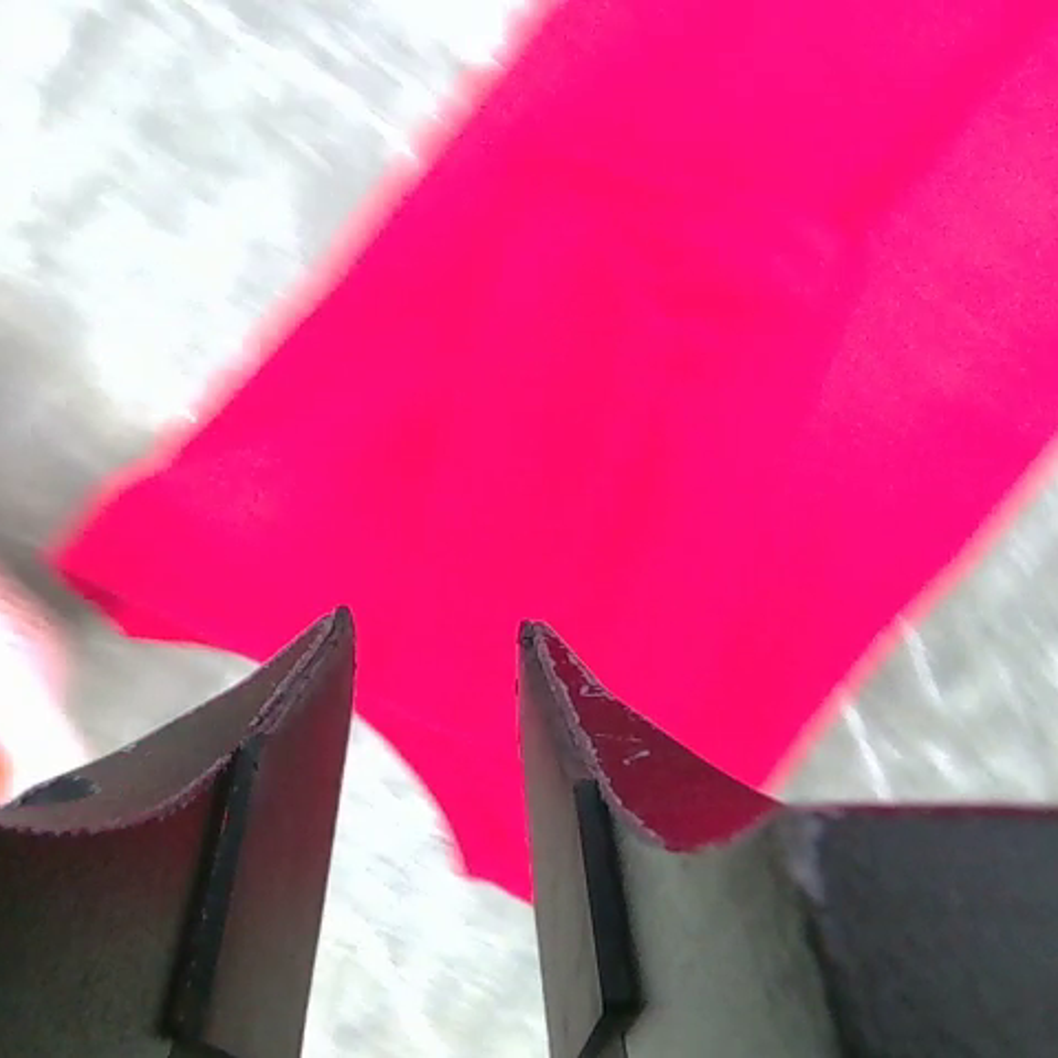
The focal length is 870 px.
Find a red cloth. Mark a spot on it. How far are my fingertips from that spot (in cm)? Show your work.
Where the fingertips would meet: pixel (434, 637), depth ≈ 14.9 cm
Red cloth: pixel (715, 375), depth ≈ 27.5 cm
Forward = object depth − fingertip depth = 27.5 − 14.9 = 12.6 cm
Right of the fingertips ≈ 8.5 cm
Down from the fingertips ≈ -6.8 cm
Total distance = √(forward² + right² + down²) = √(12.6² + 8.5² + (-6.8)²) = 16.7 cm
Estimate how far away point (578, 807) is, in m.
0.074
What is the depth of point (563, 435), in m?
0.275
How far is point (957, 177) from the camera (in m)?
0.268
